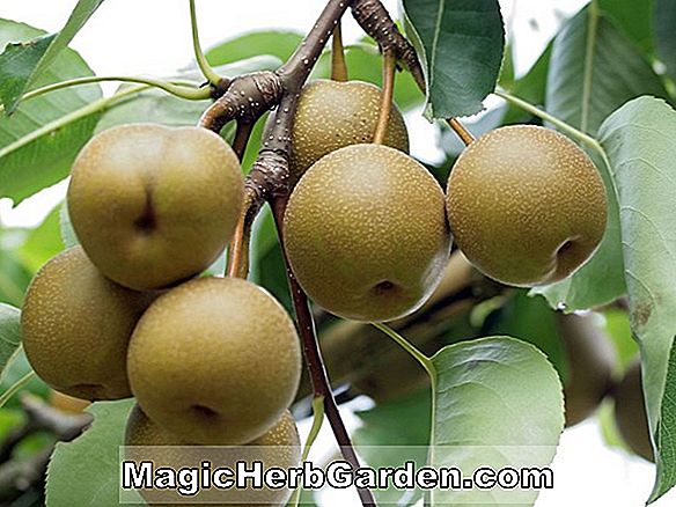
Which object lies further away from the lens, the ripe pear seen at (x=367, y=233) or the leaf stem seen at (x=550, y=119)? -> The leaf stem, I'd say.
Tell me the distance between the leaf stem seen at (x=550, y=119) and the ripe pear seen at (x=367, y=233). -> My estimate is 20.4 cm.
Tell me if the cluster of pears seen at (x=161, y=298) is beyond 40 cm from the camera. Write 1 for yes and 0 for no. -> 1
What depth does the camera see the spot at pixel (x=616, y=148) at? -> The spot at pixel (x=616, y=148) sits about 91.9 cm away.
